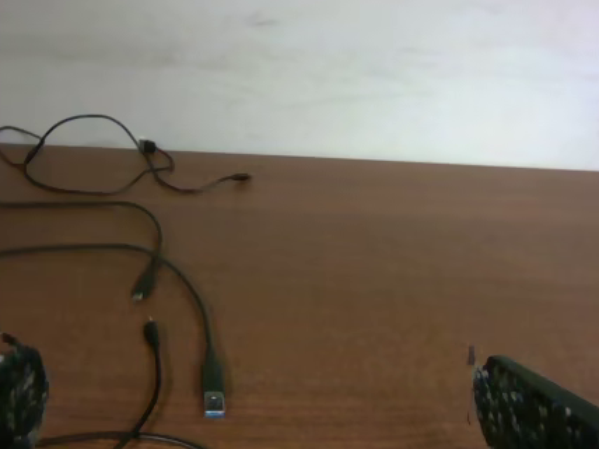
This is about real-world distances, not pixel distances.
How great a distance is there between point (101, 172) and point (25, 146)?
151 millimetres

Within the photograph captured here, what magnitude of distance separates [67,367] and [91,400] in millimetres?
36

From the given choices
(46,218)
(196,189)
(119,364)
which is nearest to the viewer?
(119,364)

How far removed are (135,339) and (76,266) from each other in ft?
0.368

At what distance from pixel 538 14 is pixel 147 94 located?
1.595 feet

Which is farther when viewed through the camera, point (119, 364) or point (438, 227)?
point (438, 227)

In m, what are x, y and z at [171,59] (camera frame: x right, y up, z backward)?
(-0.163, 0.209, -0.560)

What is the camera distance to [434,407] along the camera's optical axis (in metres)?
0.297

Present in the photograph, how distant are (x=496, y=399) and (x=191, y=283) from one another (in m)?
0.317

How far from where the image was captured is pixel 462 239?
471 mm

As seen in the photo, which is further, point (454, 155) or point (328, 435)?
point (454, 155)

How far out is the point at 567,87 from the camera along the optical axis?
1.915ft

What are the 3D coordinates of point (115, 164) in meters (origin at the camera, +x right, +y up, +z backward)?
(-0.239, 0.078, -0.573)

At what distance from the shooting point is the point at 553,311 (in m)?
0.387

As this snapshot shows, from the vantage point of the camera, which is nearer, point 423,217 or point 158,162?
point 423,217

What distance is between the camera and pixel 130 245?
42.3cm

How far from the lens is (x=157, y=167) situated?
0.572 meters

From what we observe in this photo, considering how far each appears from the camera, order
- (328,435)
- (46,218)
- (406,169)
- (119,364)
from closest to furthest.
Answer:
(328,435) < (119,364) < (46,218) < (406,169)

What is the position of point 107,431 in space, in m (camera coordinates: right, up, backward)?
(-0.114, -0.123, -0.263)

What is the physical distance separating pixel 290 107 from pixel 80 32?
279 mm

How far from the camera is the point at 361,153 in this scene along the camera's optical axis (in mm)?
629

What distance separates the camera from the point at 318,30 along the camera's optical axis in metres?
0.545

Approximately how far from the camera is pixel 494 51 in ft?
1.839
